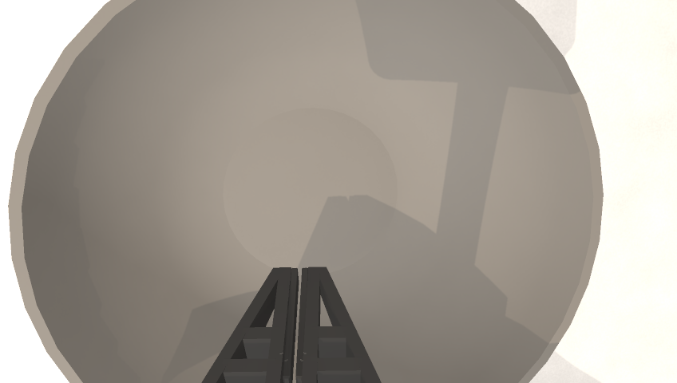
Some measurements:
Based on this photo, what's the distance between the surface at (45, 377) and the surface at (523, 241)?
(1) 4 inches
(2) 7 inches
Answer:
(2)
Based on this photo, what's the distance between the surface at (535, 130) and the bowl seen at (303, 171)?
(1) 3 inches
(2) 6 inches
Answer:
(1)
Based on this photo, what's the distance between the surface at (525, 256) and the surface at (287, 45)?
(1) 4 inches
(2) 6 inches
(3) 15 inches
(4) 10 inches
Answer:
(1)
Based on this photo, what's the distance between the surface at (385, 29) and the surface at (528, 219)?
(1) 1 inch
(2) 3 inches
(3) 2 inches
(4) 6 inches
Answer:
(2)
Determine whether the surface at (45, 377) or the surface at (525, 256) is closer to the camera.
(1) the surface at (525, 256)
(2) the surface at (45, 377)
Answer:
(1)
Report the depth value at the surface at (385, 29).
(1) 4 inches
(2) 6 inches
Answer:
(2)
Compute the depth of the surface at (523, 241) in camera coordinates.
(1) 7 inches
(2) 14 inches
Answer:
(1)
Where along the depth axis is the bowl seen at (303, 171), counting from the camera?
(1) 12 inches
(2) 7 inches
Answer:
(2)
